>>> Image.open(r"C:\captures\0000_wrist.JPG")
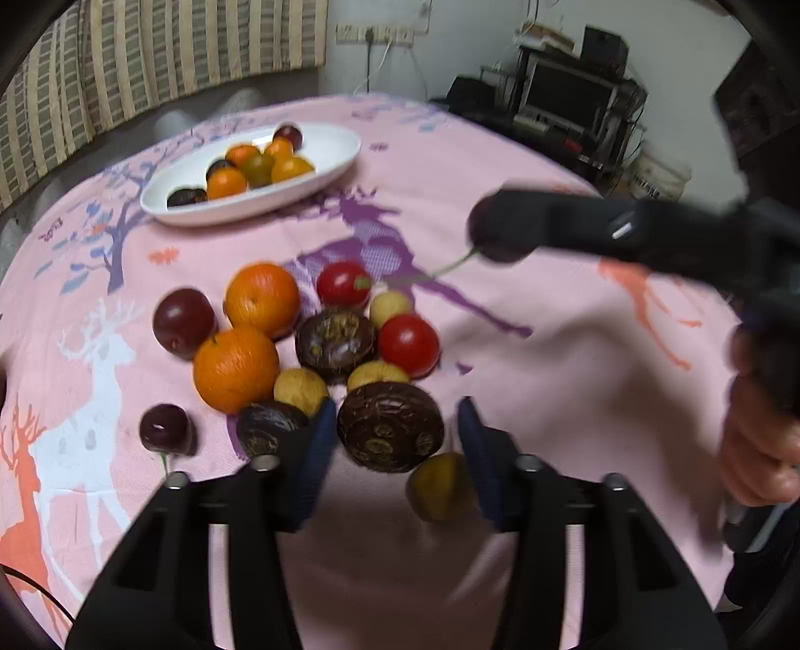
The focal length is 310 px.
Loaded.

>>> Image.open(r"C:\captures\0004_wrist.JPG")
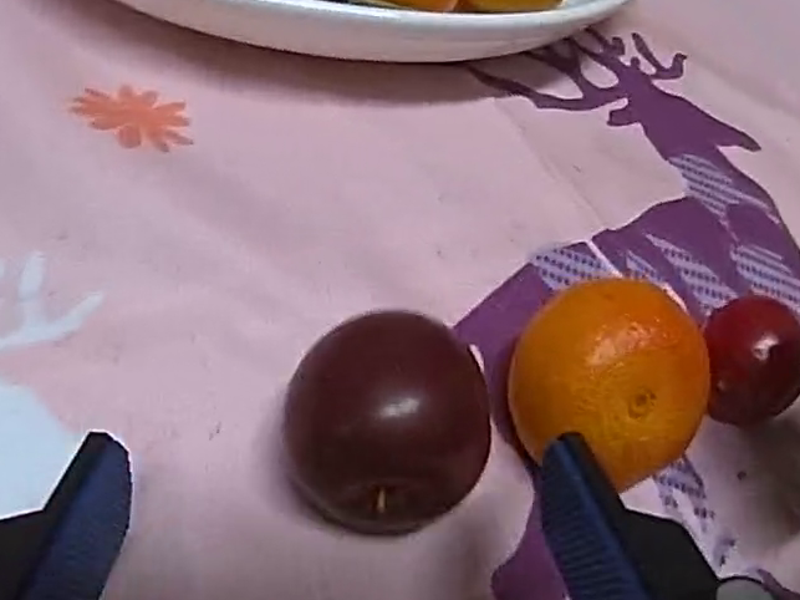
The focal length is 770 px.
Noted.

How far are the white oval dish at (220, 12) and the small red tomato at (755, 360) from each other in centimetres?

15.8

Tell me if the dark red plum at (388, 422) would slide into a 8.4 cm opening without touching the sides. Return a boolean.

True

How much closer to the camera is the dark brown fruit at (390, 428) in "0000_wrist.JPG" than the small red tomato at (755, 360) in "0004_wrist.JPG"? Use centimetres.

5.0

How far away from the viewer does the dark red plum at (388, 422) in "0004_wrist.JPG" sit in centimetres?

12.2

